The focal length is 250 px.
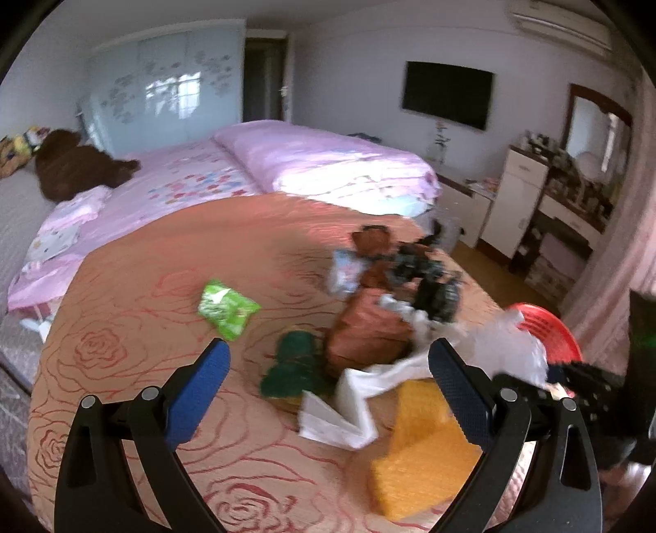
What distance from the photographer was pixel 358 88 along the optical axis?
234.0 centimetres

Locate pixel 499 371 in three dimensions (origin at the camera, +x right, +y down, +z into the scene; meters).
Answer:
(0.123, 0.070, 0.141)

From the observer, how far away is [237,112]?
9.324ft

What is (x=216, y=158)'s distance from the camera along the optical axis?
1.25 metres

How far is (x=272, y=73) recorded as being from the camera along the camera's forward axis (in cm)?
286.9

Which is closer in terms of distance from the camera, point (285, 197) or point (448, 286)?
point (448, 286)

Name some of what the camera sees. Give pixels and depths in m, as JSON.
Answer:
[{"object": "orange bedspread", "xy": [135, 311], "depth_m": 0.221}]

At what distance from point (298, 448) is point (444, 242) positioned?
1.31 meters

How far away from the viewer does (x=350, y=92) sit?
8.110 feet

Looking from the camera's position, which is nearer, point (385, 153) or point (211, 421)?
point (211, 421)

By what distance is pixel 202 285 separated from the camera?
0.27 meters

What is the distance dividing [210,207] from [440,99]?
212.6cm

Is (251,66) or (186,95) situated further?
(251,66)

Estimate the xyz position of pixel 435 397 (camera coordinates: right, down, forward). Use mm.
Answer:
(83, 96, 167)

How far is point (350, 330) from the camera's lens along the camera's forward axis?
0.18m

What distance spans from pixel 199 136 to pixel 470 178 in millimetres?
3264

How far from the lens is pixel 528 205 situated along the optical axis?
1.13 meters

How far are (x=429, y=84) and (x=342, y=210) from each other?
81.54 inches
